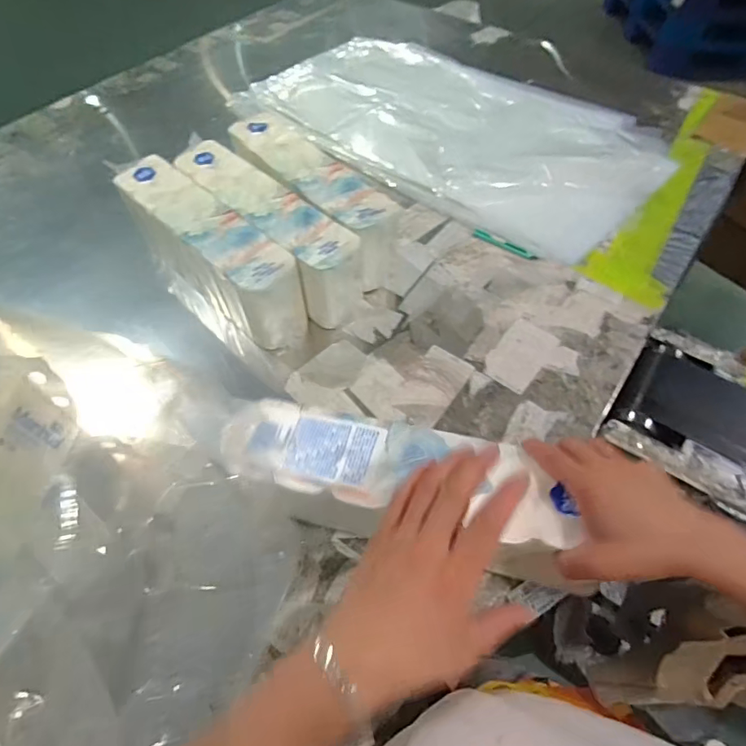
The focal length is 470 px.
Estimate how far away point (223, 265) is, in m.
0.723
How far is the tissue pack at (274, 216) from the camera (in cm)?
78.5
